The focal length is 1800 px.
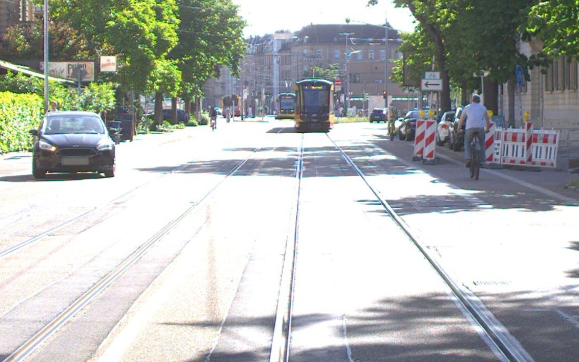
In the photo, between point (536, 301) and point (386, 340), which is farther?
point (536, 301)

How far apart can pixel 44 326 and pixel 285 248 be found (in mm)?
7267

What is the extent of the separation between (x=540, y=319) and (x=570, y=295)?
1.83 meters

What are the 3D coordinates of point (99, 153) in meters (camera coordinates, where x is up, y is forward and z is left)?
(0.59, 39.83, 4.18)

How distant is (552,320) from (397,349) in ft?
6.83

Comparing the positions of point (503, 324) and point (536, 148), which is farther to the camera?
point (536, 148)

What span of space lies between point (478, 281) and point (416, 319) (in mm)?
2960

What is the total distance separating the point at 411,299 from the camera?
579 inches

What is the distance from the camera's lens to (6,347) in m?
11.7

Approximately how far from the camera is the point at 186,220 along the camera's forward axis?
24917 millimetres

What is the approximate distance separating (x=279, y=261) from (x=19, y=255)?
2789 mm

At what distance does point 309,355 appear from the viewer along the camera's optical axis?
37.0 ft

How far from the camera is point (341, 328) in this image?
41.6 feet

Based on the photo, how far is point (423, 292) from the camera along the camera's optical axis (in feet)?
49.5

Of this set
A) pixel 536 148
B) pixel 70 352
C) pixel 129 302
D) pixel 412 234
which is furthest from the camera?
pixel 536 148

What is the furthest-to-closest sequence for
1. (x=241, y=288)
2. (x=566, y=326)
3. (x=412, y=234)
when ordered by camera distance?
(x=412, y=234)
(x=241, y=288)
(x=566, y=326)

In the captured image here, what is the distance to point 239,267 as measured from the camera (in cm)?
1754

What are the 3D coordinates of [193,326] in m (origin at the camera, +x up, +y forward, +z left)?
(-1.02, 12.75, 0.68)

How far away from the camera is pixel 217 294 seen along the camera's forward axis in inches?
585

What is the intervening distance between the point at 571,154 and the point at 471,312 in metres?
34.5

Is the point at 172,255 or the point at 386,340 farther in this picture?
the point at 172,255

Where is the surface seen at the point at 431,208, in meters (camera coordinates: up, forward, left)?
(-0.42, 27.76, -2.19)

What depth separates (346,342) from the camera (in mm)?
11837
